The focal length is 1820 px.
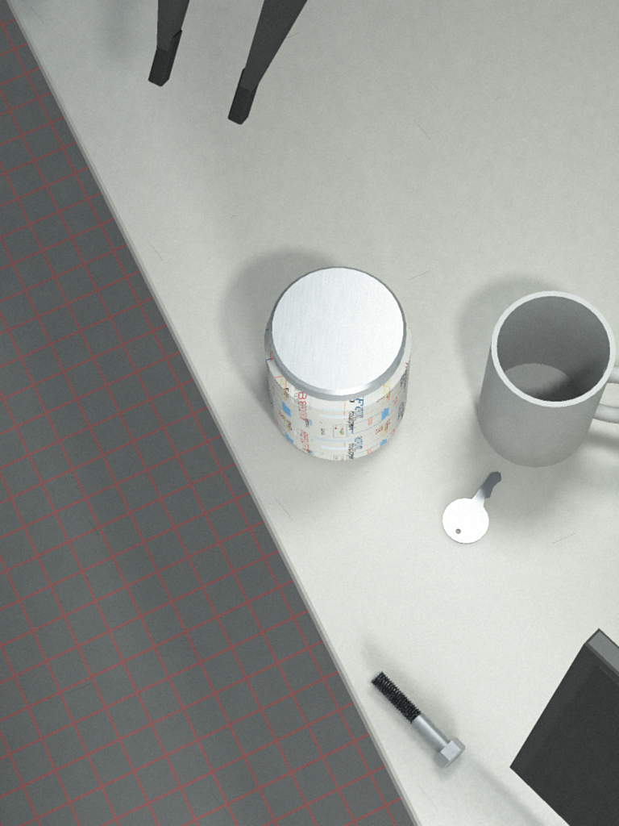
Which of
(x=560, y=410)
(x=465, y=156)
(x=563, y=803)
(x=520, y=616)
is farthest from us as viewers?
(x=465, y=156)

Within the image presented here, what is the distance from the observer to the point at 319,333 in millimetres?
1000

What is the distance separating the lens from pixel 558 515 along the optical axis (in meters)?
1.085

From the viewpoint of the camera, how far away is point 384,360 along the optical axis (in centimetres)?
99.4

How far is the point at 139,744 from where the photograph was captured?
186.5 centimetres

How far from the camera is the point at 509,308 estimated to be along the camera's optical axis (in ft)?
3.309

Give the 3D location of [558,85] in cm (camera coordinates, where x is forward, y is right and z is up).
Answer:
(117.8, 16.1, 21.2)

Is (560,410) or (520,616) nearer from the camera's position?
(560,410)

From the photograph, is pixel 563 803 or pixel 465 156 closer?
pixel 563 803

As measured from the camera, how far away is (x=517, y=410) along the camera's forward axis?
1013 millimetres

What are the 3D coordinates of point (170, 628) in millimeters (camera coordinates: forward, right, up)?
(1904, -146, -226)

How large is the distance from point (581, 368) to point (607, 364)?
0.241 ft

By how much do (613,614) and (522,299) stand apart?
198 mm

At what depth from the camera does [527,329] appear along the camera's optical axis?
3.462 ft

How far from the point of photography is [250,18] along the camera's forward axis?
3.933 feet

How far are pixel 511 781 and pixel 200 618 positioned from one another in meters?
0.902

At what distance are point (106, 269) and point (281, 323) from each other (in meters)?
1.062
